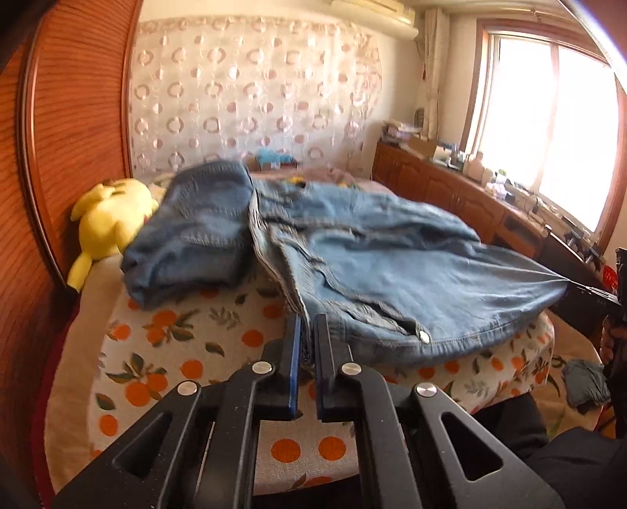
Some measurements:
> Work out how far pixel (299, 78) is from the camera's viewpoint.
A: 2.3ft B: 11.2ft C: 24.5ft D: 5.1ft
D: 5.1ft
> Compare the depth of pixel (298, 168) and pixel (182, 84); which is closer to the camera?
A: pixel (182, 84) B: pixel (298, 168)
A: pixel (182, 84)
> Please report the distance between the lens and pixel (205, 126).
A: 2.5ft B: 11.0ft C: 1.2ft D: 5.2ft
D: 5.2ft
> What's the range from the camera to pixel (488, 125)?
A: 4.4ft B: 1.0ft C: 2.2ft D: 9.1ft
A: 4.4ft
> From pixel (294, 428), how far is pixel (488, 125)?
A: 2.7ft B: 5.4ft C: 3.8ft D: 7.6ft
D: 7.6ft
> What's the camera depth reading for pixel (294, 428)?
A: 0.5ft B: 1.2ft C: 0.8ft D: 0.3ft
A: 0.5ft
